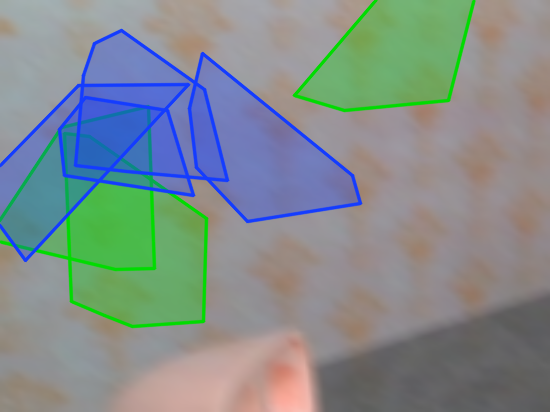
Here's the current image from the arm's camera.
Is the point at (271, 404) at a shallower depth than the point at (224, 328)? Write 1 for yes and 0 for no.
1
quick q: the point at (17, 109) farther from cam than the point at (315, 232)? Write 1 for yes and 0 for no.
0
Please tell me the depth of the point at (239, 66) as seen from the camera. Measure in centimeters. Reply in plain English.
Depth: 59.9 centimeters.
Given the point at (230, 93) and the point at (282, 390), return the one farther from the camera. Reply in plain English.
The point at (230, 93) is farther.
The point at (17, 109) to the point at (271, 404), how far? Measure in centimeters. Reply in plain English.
My estimate is 47.3 centimeters.
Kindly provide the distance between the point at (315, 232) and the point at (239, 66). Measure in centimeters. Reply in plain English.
Looks like 14.9 centimeters.
